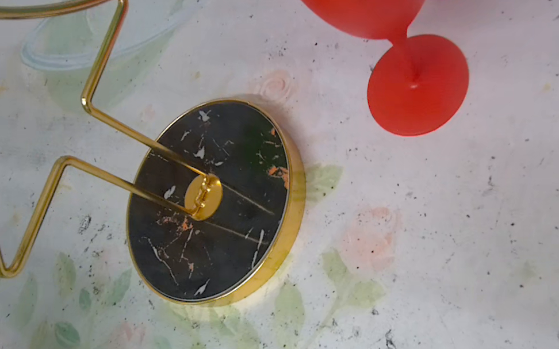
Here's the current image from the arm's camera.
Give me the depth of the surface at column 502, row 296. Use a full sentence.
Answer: The estimated depth of the surface at column 502, row 296 from the camera is 20.0cm.
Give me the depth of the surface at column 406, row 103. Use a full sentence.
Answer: The estimated depth of the surface at column 406, row 103 from the camera is 27.8cm.
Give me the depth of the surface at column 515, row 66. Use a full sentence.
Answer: The estimated depth of the surface at column 515, row 66 from the camera is 24.5cm.
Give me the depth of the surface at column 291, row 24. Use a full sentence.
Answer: The estimated depth of the surface at column 291, row 24 from the camera is 36.5cm.
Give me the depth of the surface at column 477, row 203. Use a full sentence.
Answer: The estimated depth of the surface at column 477, row 203 from the camera is 22.7cm.
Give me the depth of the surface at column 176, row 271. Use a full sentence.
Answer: The estimated depth of the surface at column 176, row 271 from the camera is 31.2cm.
